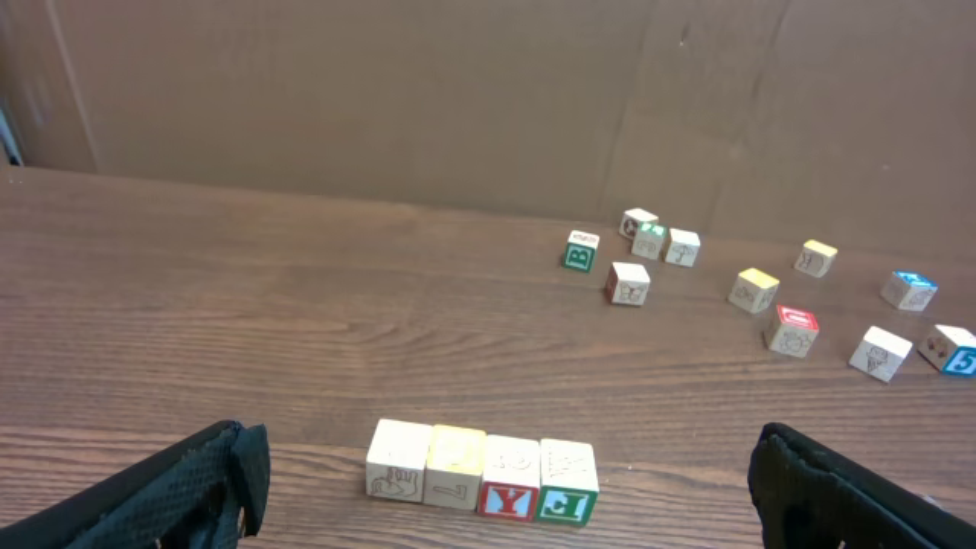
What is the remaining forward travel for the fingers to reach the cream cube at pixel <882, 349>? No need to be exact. 10 in.
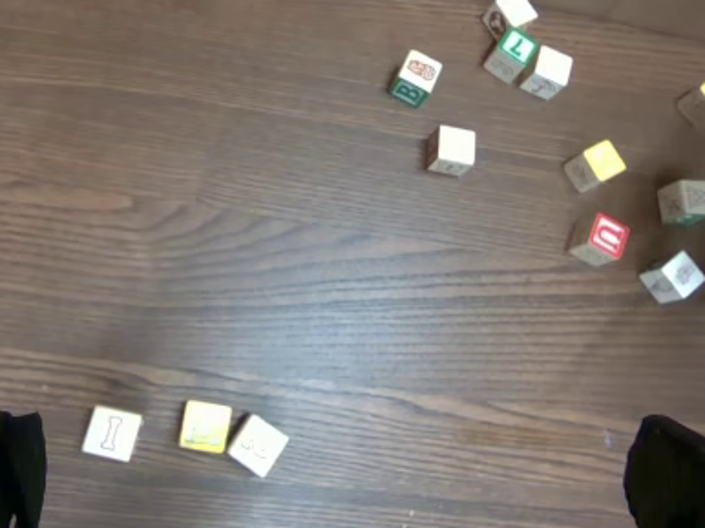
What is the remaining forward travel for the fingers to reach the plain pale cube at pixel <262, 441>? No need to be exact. 9 in.
